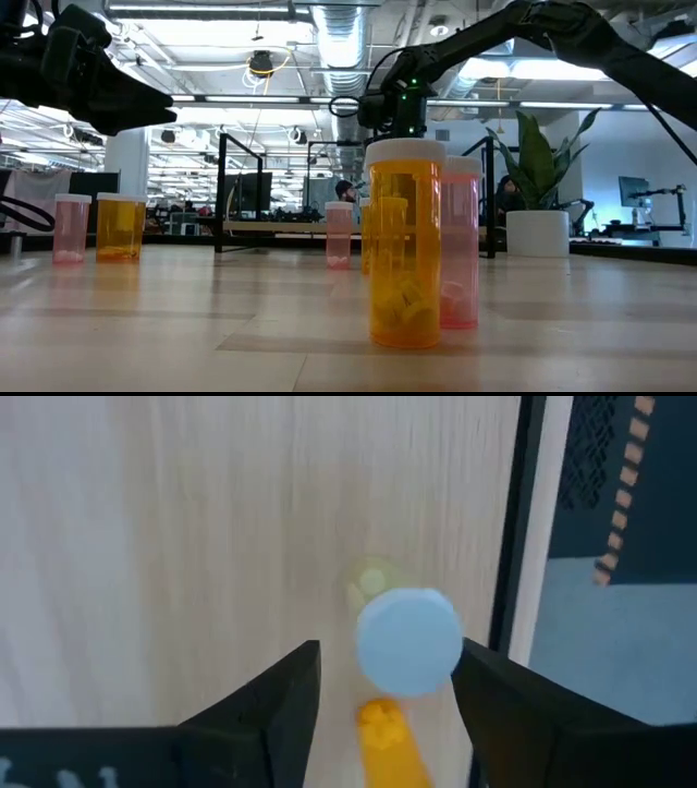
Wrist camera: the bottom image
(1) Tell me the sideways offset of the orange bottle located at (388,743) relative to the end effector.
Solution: Right 0.4 centimeters
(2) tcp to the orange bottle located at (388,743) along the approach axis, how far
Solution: 1.4 centimeters
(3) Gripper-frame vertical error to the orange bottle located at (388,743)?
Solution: Down 5.0 centimeters
